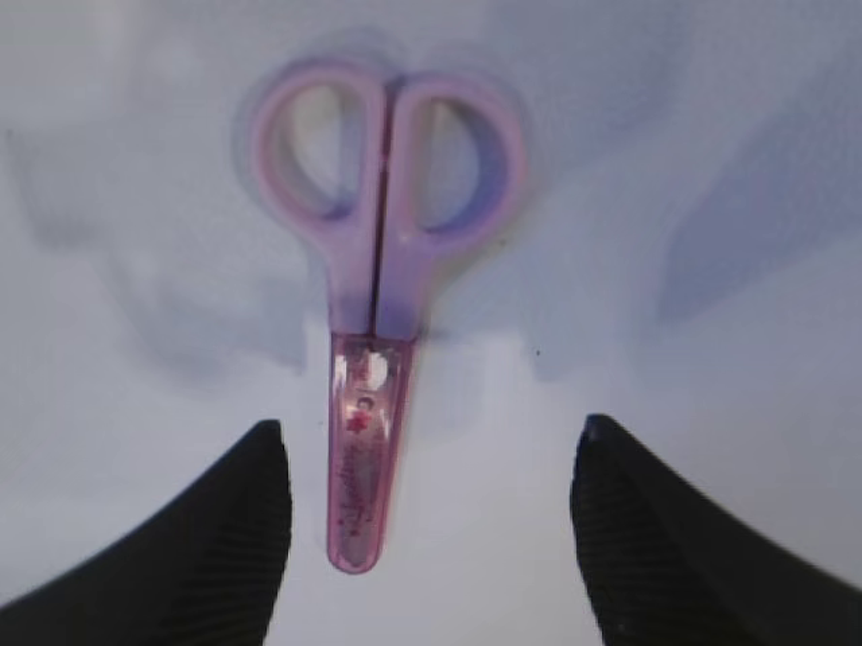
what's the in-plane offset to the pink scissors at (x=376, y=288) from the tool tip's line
1.0 cm to the left and 1.7 cm up.

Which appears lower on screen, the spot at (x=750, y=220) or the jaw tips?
In the image, the jaw tips appear lower than the spot at (x=750, y=220).

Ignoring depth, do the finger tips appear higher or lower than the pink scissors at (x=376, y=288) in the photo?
In the photo, the finger tips appear lower than the pink scissors at (x=376, y=288).

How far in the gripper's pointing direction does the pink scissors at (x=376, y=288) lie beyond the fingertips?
Estimated 2.9 cm.

